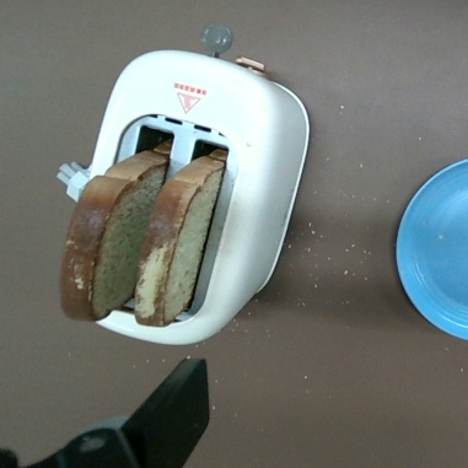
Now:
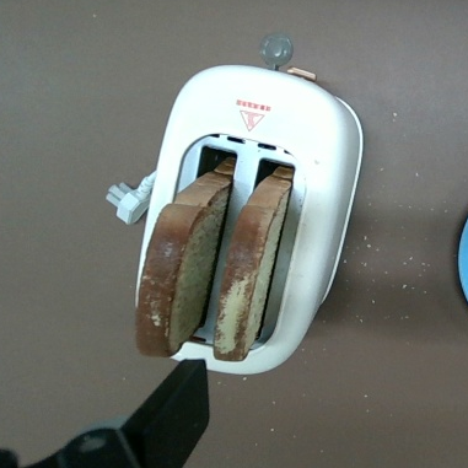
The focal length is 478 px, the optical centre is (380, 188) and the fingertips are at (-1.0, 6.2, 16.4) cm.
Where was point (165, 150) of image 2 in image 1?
[104, 128]
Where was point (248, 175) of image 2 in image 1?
[184, 154]
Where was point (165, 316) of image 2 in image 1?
[88, 280]
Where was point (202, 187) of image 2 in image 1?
[135, 163]
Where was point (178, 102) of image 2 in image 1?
[119, 83]
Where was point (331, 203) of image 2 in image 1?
[263, 184]
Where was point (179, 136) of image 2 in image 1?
[119, 116]
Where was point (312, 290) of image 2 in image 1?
[243, 267]
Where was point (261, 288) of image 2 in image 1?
[188, 260]
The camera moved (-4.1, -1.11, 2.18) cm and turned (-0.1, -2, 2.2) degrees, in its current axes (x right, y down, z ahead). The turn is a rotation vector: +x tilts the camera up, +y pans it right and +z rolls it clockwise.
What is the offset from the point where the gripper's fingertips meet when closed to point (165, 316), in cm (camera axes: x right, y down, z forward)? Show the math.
Same point in image 1: (88, 280)
Lens distortion: small
Without the rotation = (88, 280) rotated by (0.1, 2, -2.2) degrees = (114, 288)
Disparity in x = 114 - 165 = -51 px
Pixels from centre = 114 - 380 = -266 px
Depth = (focal length * move right - pixels from centre * move ahead) / disparity = (478 * (-4.1) - (-266) * 2.18) / (-51) = (-1959.8 - (-579.88)) / (-51) = -1379.92 / (-51) = 27.1 cm
Right of the camera = (x - centre x) * depth / focal length = (165 - 380) * 27.1 / 478 = -12.2 cm
Down from the camera = (y - centre y) * depth / focal length = (316 - 188) * 27.1 / 478 = 7.3 cm
From the fingertips = (right, down, depth) - fingertips = (-12.2, 7.3, 27.1) - (-1.0, 6.2, 16.4) = (-11.2, 1.1, 10.7) cm
Between the fingers? no
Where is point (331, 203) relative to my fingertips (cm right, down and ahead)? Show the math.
Same point in image 1: (263, 184)
Lens distortion: small
Without the rotation = (263, 184) rotated by (0.1, 2, -2.2) degrees = (280, 187)
Disparity in x = 280 - 331 = -51 px
Pixels from centre = 280 - 380 = -100 px
Depth = (focal length * move right - pixels from centre * move ahead) / disparity = (478 * (-4.1) - (-100) * 2.18) / (-51) = (-1959.8 - (-218)) / (-51) = -1741.8 / (-51) = 34.2 cm
Right of the camera = (x - centre x) * depth / focal length = (331 - 380) * 34.2 / 478 = -3.5 cm
Down from the camera = (y - centre y) * depth / focal length = (203 - 188) * 34.2 / 478 = 1.1 cm
From the fingertips = (right, down, depth) - fingertips = (-3.5, 1.1, 34.2) - (-1.0, 6.2, 16.4) = (-2.5, -5.1, 17.8) cm
Between the fingers? no
